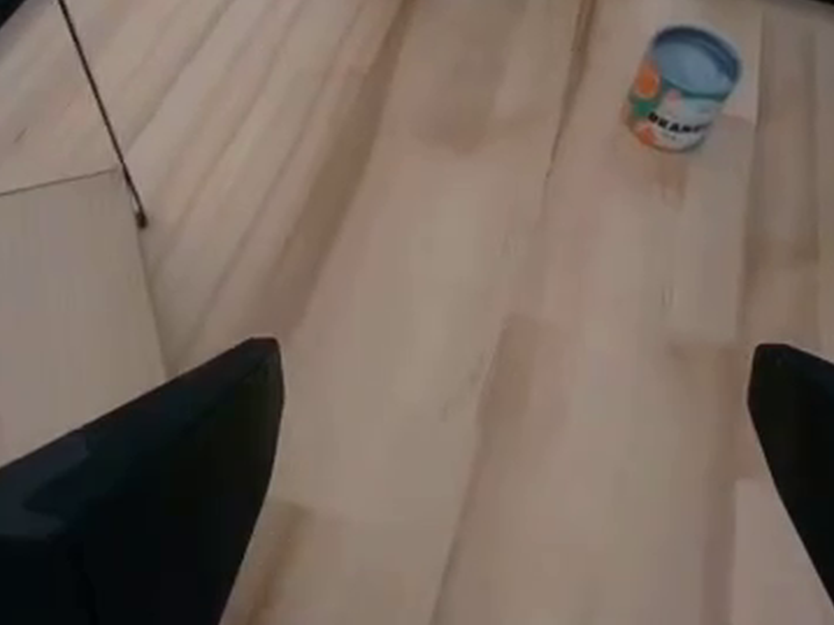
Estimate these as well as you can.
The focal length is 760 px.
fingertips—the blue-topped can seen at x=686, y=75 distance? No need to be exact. 42 centimeters
